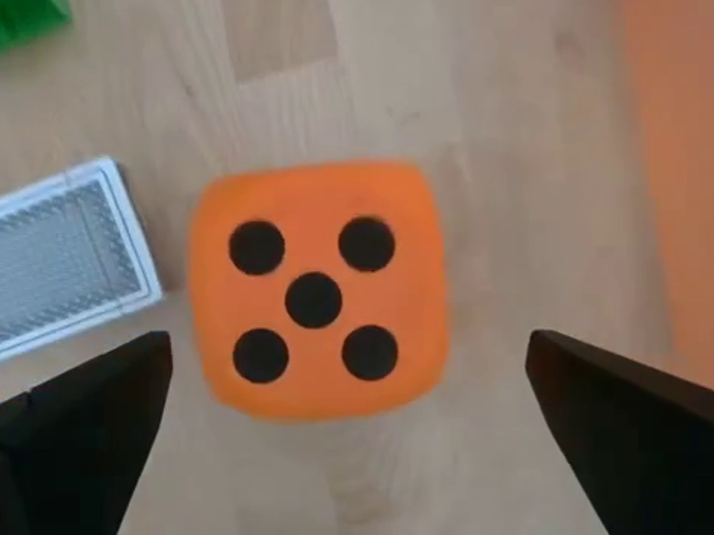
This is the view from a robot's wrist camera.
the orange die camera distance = 14.5 cm
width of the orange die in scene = 7.6 cm
